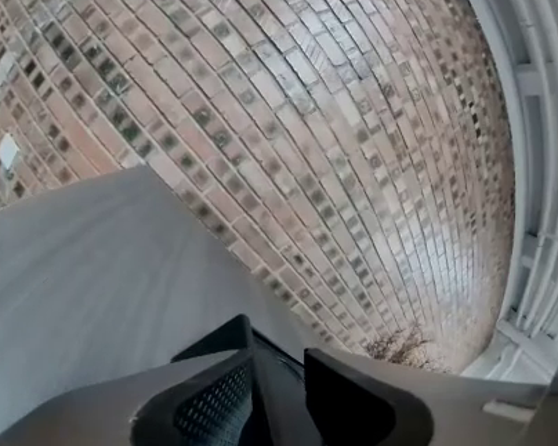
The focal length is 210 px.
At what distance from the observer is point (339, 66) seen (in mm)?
552

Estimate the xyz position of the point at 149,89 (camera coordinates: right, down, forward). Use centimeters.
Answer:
(-33.8, -36.3, 45.6)

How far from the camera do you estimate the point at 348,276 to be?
2.615 ft

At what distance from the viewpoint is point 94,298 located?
11.9 cm

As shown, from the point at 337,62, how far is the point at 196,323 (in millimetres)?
744

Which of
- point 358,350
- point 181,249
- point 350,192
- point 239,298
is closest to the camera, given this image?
point 181,249

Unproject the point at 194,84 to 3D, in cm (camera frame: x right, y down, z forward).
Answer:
(-22.2, -37.1, 48.3)

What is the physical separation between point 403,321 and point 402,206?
2.338ft

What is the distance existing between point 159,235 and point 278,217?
0.417 m

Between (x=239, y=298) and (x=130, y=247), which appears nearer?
(x=130, y=247)

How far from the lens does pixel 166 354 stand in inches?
5.64

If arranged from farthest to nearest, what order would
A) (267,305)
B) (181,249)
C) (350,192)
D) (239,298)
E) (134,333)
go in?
(350,192), (267,305), (239,298), (181,249), (134,333)

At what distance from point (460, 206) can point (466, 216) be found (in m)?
0.097

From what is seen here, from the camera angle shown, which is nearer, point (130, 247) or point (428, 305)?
point (130, 247)

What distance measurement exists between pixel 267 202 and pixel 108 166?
1.558ft

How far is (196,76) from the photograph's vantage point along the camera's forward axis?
47.8 centimetres

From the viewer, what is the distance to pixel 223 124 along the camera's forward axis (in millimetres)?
534

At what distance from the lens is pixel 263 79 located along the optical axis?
0.520 metres

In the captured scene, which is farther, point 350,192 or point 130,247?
point 350,192

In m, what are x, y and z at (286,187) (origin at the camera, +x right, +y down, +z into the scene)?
(0.023, -0.109, 0.628)

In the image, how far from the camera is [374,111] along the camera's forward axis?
2.032 feet

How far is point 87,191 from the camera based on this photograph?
0.604ft

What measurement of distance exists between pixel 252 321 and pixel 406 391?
1.072 ft
